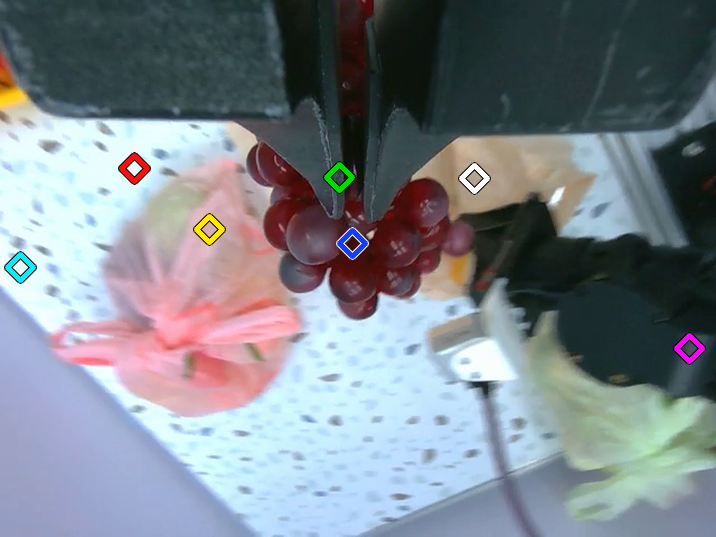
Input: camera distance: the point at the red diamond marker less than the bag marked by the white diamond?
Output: Nope
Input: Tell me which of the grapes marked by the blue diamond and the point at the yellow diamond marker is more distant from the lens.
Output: point at the yellow diamond marker
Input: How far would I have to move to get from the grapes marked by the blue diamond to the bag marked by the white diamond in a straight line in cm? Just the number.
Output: 27.4
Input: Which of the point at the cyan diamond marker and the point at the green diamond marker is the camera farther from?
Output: point at the cyan diamond marker
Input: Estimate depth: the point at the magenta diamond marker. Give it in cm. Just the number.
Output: 19.4
